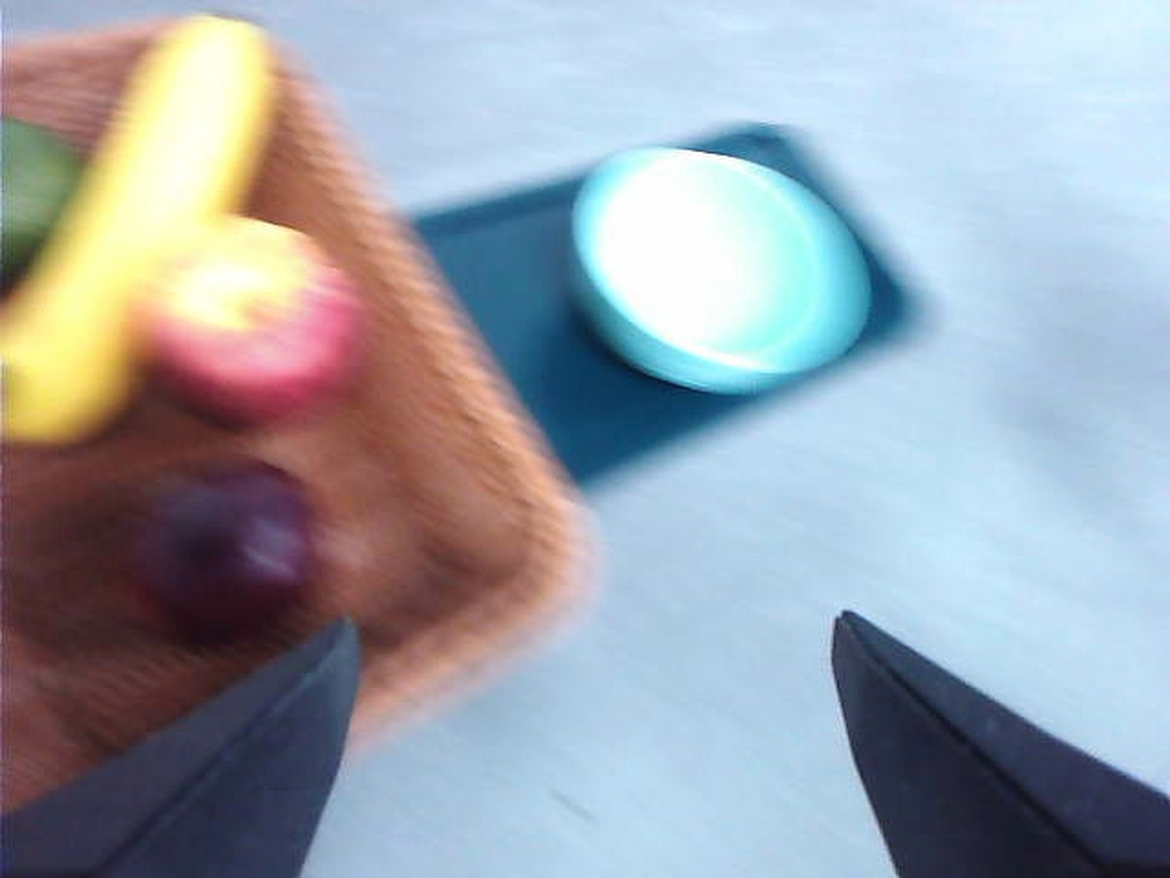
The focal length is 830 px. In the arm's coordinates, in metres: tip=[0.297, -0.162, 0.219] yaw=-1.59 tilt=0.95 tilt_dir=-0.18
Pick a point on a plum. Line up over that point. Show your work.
Plum: pixel (227, 546)
Where the gripper would land: (482, 833)
Gap right in the picture ~ -0.084 m
Gap up in the picture ~ 0.062 m
Picture right, in the arm's axes = (cos(yaw), sin(yaw)) = (cos(-1.59), sin(-1.59)) = (-0.019, -1.000)
Picture up, in the arm's axes = (-sin(yaw), cos(yaw)) = (1.000, -0.019)
Move = gap right * picture right + gap up * picture up = -0.084 * (-0.019, -1.000) + 0.062 * (1.000, -0.019) = (0.064, 0.083) m
Target = tip + move = (0.297, -0.162) + (0.064, 0.083) = (0.361, -0.079) m
Length of the move = sqrt(0.064**2 + 0.083**2) = 0.105 m
Lined up already (within 0.02 m)? 0.105 >= 0.02, so no
